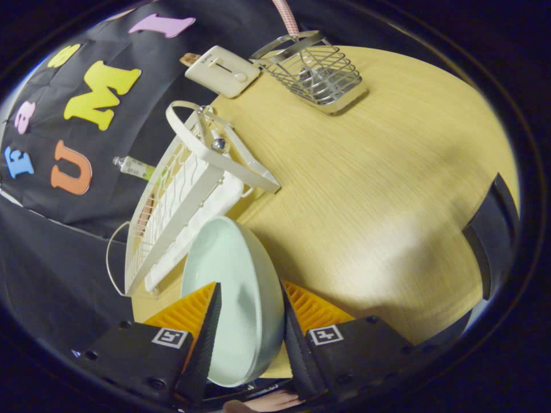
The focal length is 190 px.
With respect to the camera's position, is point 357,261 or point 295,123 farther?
point 295,123

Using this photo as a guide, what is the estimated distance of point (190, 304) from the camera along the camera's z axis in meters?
0.093

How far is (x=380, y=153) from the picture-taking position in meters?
0.145

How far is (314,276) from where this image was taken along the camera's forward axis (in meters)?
0.150

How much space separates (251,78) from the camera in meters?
0.343

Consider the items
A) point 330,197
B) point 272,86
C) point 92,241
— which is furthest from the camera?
point 92,241

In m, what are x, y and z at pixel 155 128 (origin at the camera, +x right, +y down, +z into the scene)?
(-0.489, -0.391, 0.589)

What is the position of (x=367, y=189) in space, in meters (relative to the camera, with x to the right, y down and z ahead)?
(0.080, -0.018, 0.146)

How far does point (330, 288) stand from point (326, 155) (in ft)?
0.488

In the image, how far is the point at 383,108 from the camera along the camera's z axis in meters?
0.148

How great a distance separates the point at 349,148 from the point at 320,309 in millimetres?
163

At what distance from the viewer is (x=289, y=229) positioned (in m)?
0.187

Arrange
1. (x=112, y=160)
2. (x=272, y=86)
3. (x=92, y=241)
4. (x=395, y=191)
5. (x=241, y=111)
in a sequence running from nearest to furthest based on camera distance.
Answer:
(x=395, y=191) < (x=272, y=86) < (x=241, y=111) < (x=112, y=160) < (x=92, y=241)

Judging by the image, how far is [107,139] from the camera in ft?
1.635

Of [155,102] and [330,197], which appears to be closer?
[330,197]

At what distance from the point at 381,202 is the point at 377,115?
11.3cm

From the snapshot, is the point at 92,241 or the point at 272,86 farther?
the point at 92,241

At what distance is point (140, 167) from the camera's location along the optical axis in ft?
1.517

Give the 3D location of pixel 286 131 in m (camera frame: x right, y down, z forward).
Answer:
(0.018, -0.120, 0.241)

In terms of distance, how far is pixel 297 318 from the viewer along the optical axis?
0.272 ft

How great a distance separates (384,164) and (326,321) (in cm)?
14.5

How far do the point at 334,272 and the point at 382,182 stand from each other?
3.73 inches

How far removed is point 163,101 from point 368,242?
0.825 metres
